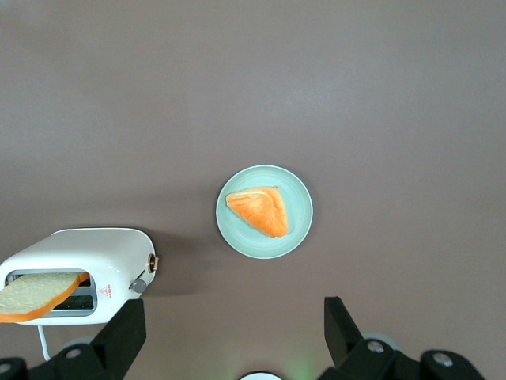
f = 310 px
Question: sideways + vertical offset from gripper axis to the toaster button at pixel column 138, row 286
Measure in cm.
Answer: left 19.6 centimeters, down 15.8 centimeters

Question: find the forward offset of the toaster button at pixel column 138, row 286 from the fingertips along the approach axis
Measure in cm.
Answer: approx. 35.2 centimeters

